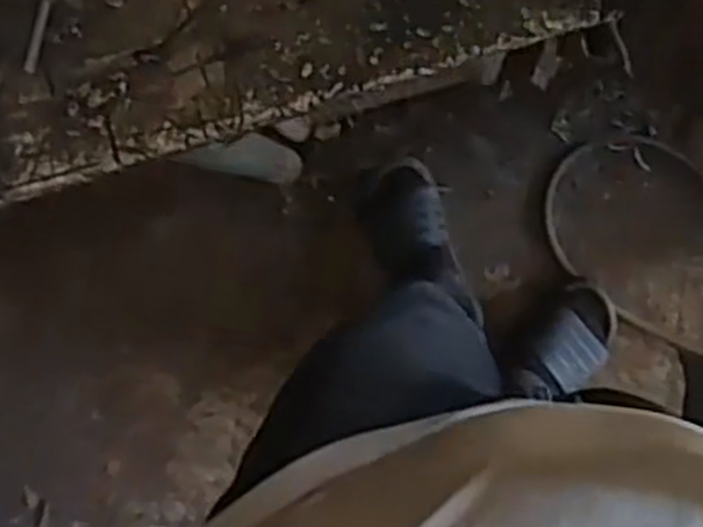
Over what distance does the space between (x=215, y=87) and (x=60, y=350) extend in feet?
3.509

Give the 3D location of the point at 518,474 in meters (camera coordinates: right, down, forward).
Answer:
(0.054, 0.066, 0.307)

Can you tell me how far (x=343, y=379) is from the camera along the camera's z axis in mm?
602

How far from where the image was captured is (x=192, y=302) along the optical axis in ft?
4.362

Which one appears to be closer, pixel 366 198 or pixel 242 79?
pixel 242 79

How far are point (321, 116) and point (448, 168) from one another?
7.26 inches

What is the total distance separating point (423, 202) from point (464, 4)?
88.0 cm

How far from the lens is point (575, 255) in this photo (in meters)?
1.258

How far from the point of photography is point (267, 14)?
0.375 meters

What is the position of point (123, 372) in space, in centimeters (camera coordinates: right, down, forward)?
(-30.3, 14.0, 135.7)

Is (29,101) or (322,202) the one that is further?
(322,202)

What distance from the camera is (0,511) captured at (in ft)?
4.558

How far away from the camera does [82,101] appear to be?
14.87 inches

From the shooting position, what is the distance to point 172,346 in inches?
52.47

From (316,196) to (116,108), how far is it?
35.44 inches

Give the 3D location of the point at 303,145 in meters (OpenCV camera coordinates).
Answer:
(-0.062, -0.163, 1.278)

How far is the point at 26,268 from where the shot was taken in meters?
1.340

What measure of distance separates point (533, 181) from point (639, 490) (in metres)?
0.992

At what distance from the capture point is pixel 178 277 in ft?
4.366

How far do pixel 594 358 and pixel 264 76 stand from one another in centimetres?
95.5
